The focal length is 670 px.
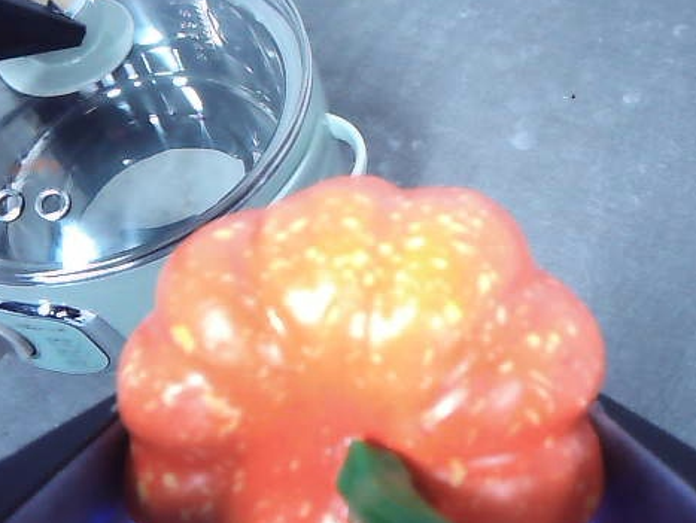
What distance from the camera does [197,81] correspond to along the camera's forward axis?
18.22 inches

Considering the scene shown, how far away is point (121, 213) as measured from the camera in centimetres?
47.7

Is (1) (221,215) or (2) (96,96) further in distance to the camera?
(2) (96,96)

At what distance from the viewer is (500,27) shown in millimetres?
553

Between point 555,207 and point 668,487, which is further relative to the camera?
point 555,207

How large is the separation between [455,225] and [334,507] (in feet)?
0.146

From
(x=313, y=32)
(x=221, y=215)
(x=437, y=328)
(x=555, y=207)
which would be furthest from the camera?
(x=313, y=32)

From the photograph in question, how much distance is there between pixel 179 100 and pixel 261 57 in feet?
0.288

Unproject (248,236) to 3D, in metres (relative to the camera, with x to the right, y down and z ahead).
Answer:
(-0.016, -0.004, 0.107)

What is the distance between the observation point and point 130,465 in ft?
0.364

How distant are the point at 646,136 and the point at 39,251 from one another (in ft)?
1.381

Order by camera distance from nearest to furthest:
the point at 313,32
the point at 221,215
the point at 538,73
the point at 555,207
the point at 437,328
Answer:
1. the point at 437,328
2. the point at 221,215
3. the point at 555,207
4. the point at 538,73
5. the point at 313,32

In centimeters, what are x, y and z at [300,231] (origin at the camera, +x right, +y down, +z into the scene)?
(-0.7, -0.4, 10.0)

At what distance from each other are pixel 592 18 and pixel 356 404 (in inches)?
21.19

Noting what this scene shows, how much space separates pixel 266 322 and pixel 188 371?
0.045 feet

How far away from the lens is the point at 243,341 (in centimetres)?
9.6

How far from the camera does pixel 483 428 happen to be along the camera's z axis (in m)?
0.094

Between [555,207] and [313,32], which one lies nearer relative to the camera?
[555,207]

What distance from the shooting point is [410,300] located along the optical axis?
93 mm

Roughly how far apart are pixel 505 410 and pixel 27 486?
66 mm

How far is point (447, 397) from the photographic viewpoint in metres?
0.094

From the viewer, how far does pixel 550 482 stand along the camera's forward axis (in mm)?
97

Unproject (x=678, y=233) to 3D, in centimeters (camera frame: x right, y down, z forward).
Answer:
(21.7, -1.9, 43.8)
